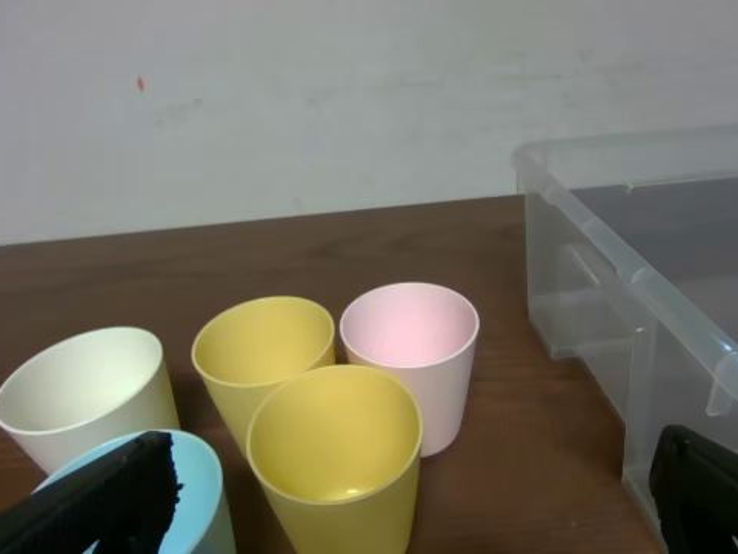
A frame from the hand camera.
The container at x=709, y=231 lies ahead of the gripper tips, along the gripper axis, by thirty-one centimetres.
Horizontally, the yellow cup at x=265, y=340 is offset from the gripper to the left.
The forward offset of the pink cup at x=411, y=320 from the gripper's fingertips along the tool axis is twenty centimetres.
The distance from the fingertips to the white cup at x=86, y=394 is twenty-six centimetres.
To line the gripper up with the container, it needs to move twenty-five centimetres to the right.
The approach-axis offset between the TCP and the yellow cup at x=265, y=340 is nineteen centimetres.
